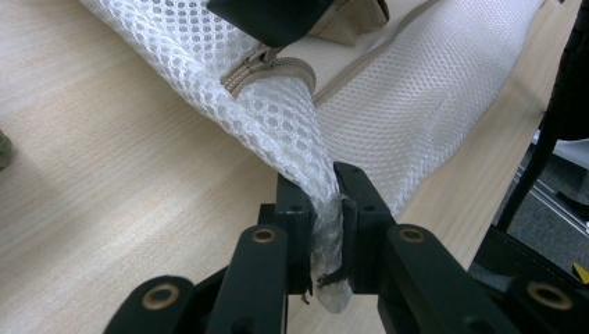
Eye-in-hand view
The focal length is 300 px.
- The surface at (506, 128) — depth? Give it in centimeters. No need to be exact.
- Looks like 20 centimeters.
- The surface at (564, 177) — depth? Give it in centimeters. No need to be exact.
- Looks like 110 centimeters.
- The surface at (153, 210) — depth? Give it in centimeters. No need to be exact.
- Looks like 12 centimeters.
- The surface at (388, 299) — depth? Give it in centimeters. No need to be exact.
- Looks like 7 centimeters.
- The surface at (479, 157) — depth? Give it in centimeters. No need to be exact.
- Looks like 18 centimeters.
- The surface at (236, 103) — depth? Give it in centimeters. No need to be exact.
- Looks like 9 centimeters.
